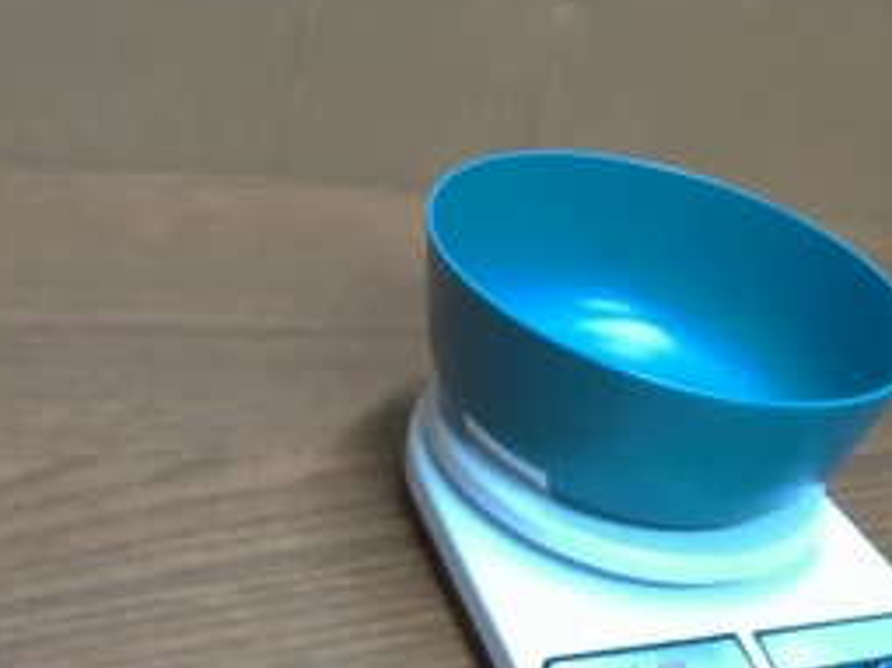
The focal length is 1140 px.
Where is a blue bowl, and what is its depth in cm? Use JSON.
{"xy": [676, 344], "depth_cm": 45.1}
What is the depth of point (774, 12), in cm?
67.9
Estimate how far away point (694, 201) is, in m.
0.444
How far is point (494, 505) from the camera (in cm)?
35.5
